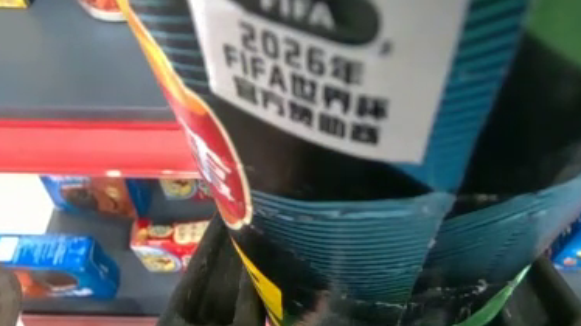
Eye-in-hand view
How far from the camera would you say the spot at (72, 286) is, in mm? About 648mm from the camera.
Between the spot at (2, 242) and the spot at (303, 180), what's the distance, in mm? Looks like 695mm.
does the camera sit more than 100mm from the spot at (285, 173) No.
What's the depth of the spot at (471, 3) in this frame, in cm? Approximately 3.5cm.
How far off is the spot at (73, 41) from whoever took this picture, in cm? Depth: 35.7cm.
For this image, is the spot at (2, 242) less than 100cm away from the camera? Yes.
